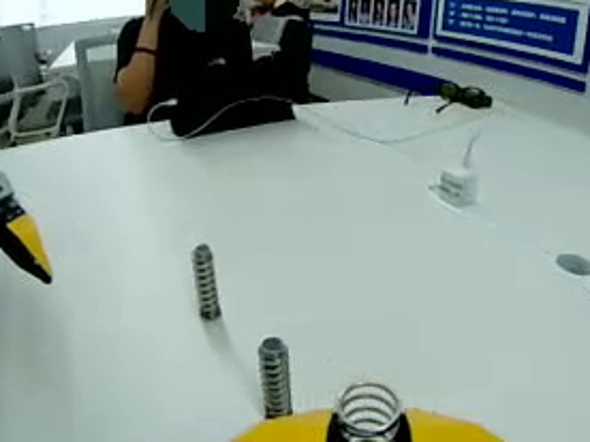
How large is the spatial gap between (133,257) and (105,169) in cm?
25.3

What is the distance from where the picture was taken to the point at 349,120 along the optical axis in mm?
831

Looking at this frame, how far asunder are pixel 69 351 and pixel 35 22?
15.678ft

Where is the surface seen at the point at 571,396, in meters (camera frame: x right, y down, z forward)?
(0.174, 0.118, 0.236)

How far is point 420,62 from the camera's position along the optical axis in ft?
9.675

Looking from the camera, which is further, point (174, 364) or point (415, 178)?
point (415, 178)

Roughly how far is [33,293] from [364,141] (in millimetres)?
542

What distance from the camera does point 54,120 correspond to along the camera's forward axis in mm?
2063

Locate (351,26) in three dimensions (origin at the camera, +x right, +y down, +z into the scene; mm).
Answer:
(444, -1659, 3575)

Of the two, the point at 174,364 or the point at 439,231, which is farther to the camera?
the point at 439,231

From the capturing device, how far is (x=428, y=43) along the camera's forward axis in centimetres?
281.6

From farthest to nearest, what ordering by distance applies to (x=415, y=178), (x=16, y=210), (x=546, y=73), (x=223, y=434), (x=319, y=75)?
(x=319, y=75) → (x=546, y=73) → (x=415, y=178) → (x=16, y=210) → (x=223, y=434)

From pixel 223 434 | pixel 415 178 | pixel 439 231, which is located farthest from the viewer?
pixel 415 178

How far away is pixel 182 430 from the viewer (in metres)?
0.231

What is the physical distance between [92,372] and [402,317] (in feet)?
0.737

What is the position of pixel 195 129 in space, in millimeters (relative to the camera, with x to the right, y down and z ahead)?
(-170, -152, 737)

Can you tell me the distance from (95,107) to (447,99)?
41.83 inches

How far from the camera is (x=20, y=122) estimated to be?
6.584ft

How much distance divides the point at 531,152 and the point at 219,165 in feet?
1.702

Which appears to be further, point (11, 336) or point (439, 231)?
point (439, 231)

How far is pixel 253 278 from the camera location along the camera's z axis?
1.216ft

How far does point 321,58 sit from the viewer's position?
161.71 inches

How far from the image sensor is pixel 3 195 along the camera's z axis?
26.0 centimetres
